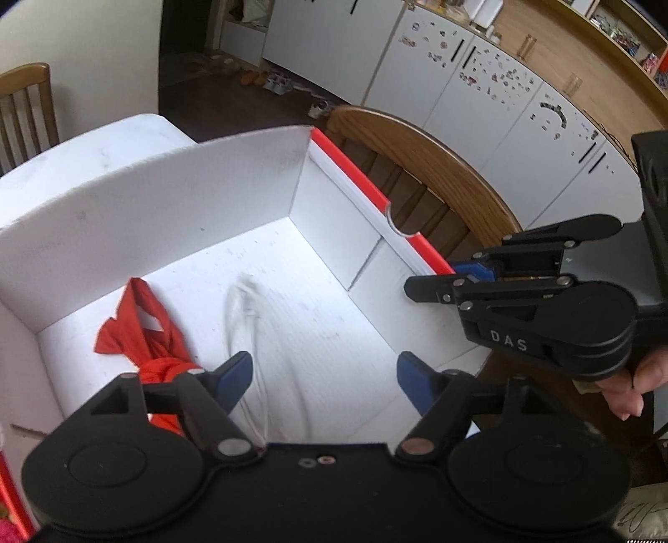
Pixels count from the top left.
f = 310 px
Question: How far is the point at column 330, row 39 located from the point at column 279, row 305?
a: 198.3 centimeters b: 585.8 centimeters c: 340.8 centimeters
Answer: a

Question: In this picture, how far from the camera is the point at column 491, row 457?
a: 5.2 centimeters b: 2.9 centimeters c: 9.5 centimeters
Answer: a

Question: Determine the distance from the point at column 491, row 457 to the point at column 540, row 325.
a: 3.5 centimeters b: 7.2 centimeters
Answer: b

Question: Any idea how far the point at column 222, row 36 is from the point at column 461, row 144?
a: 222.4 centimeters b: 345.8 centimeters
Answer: a

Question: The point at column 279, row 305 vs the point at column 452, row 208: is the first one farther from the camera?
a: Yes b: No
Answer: b

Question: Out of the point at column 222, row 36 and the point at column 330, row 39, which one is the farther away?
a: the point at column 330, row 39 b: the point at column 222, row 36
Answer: b

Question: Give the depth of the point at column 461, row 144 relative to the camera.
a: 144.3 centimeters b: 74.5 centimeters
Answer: a

